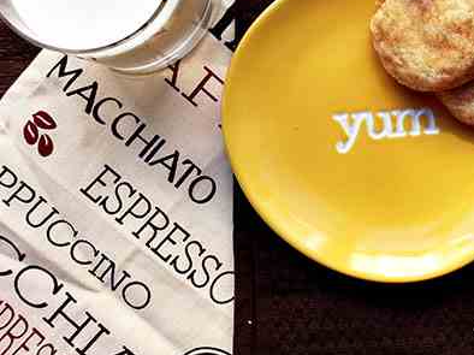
Input: If I'm looking through this camera, how far away is the snickerdoodle cookie at (440, 18) (inches)?
Output: Roughly 20.8 in
Input: Camera distance of the plate rim at (283, 230) (inches)?
Output: Roughly 22.0 in
